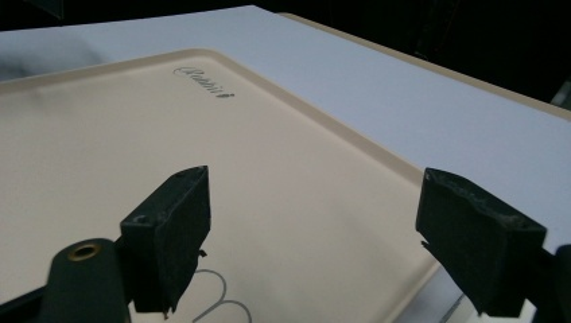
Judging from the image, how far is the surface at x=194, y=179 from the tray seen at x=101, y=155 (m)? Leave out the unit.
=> 0.192
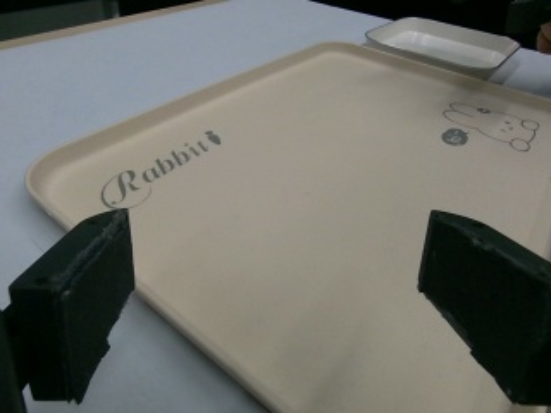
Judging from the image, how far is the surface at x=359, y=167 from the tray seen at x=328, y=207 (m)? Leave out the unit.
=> 0.052
